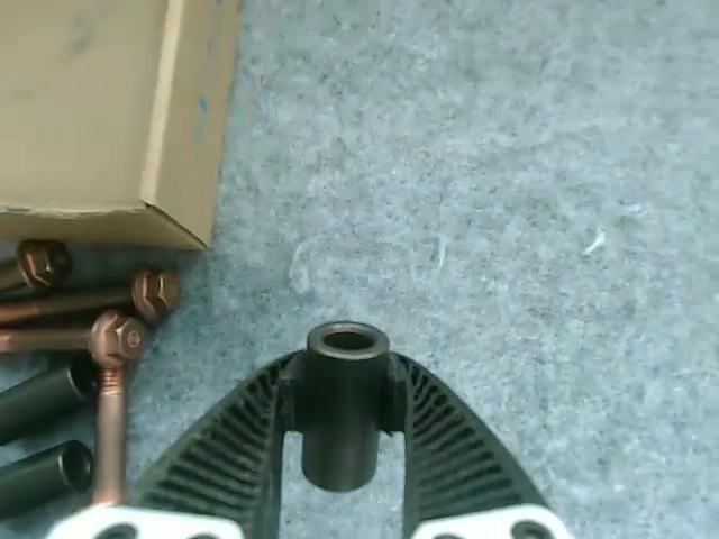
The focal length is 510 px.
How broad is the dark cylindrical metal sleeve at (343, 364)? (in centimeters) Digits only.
1.8

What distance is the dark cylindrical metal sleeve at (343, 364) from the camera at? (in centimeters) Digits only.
10.8

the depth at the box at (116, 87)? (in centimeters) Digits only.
20.9

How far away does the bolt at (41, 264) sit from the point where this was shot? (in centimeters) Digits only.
18.4

